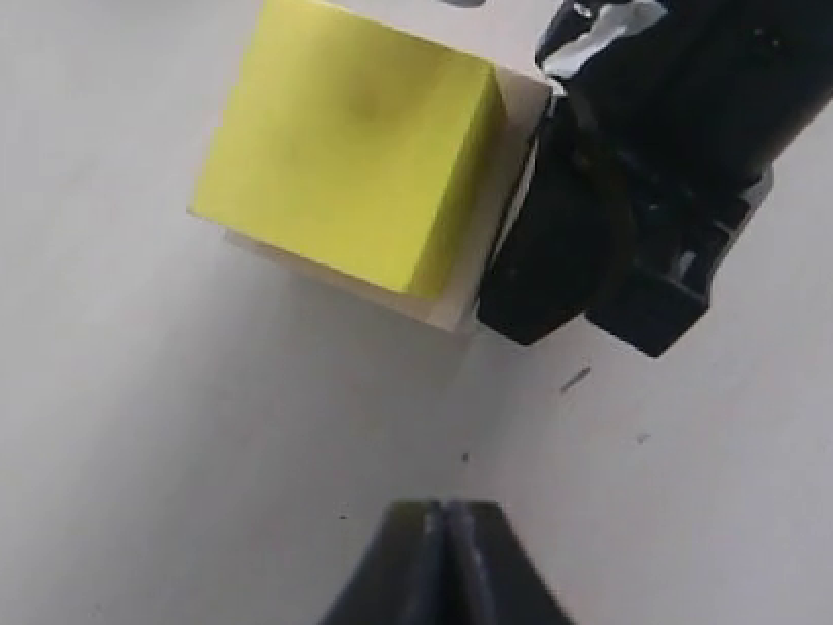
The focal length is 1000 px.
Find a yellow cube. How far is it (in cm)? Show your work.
Position in the image: (362, 125)
Edge pixels: (312, 260), (396, 32)
Apparent size = √((396 − 312)² + (260 − 32)²) = 243 px
True size ≈ 5.8 cm
Depth = focal length × true size / apparent size = 1000 × 5.8 / 243 = 23.9 cm
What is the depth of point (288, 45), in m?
0.244
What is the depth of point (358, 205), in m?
0.242
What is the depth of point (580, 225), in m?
0.254
